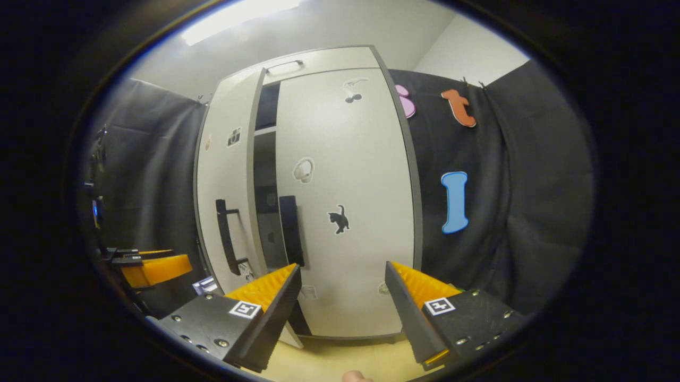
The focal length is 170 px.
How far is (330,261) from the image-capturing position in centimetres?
29.9

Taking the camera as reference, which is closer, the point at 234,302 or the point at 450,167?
the point at 234,302

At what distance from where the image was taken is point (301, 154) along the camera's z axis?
0.312 m

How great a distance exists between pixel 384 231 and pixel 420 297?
211 mm

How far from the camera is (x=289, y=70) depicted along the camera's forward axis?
1.159 feet

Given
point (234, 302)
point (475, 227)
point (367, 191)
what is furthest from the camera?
point (475, 227)

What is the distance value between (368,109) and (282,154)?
204 millimetres

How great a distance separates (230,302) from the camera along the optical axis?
0.064m

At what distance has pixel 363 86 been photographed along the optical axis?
0.308 m

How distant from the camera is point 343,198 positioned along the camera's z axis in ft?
0.982

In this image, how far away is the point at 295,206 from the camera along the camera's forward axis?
27.9 centimetres

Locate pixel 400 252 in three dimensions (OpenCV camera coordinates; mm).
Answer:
(111, 124, 291)

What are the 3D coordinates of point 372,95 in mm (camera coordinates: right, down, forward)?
(66, -244, 305)

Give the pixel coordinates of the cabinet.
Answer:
[319,58]

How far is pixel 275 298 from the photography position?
8.5 centimetres

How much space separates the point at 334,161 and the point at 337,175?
0.030m

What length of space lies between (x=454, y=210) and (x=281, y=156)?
705mm

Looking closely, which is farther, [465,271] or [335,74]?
[465,271]
